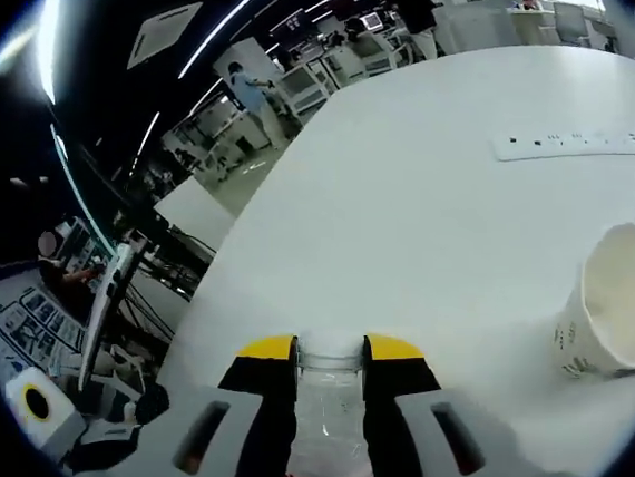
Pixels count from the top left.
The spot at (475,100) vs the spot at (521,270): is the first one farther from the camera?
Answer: yes
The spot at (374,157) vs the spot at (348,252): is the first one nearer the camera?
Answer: no
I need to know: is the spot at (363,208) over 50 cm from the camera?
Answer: no
